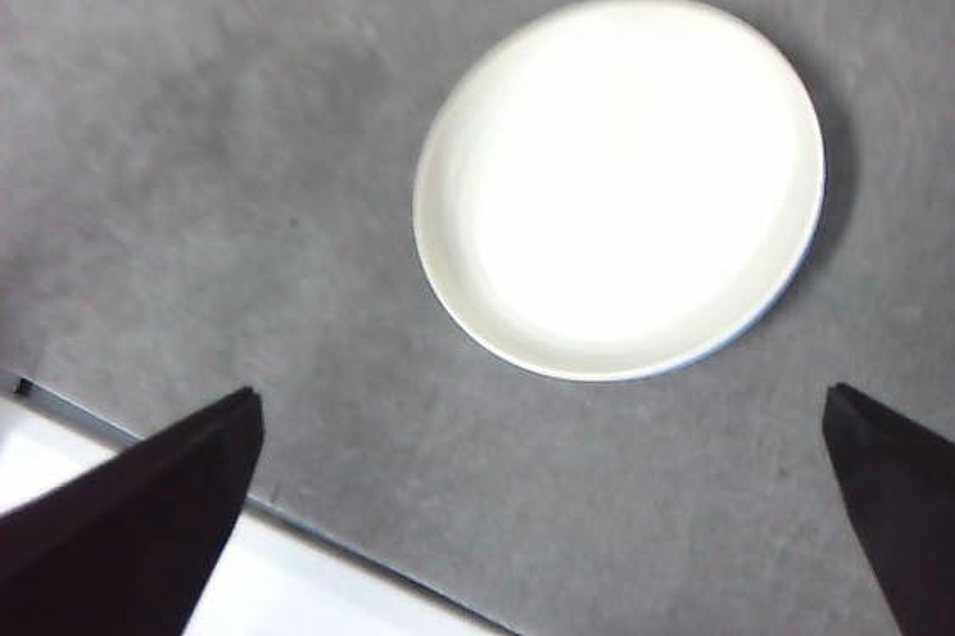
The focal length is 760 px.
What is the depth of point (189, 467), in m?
0.101
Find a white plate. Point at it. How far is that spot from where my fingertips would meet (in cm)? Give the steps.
Where the fingertips would meet: pixel (548, 410), depth ≈ 12.3 cm
White plate: pixel (618, 182), depth ≈ 40.0 cm
Forward = object depth − fingertip depth = 40.0 − 12.3 = 27.7 cm
Right of the fingertips ≈ 3.9 cm
Down from the fingertips ≈ -5.3 cm
Straight-line distance = √(forward² + right² + down²) = √(27.7² + 3.9² + (-5.3)²) = 28.5 cm
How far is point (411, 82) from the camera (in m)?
0.470
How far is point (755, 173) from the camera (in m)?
0.376
